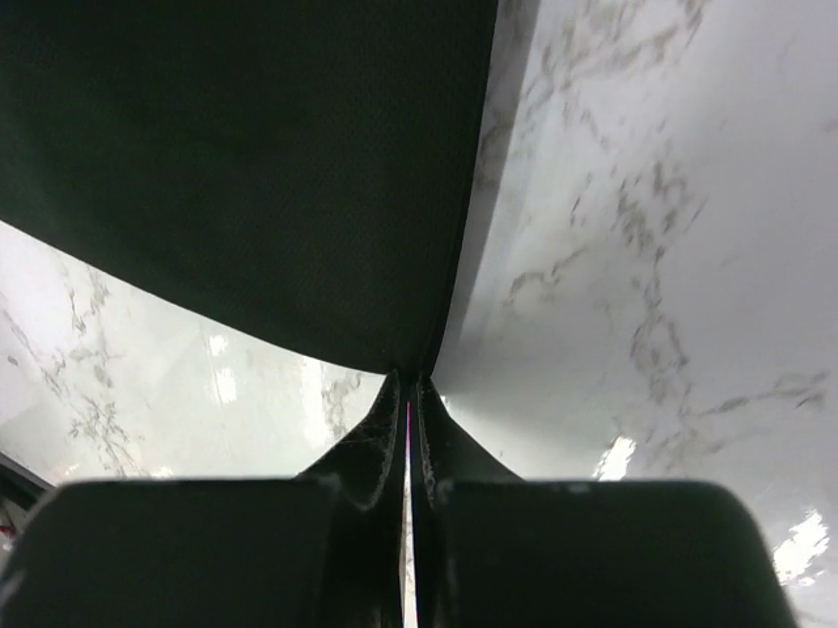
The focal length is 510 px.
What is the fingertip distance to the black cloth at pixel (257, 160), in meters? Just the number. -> 0.075
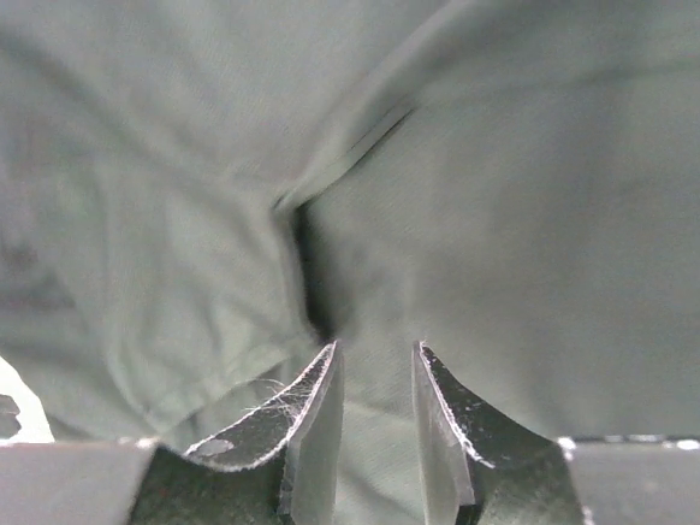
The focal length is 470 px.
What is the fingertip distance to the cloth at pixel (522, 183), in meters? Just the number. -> 0.075
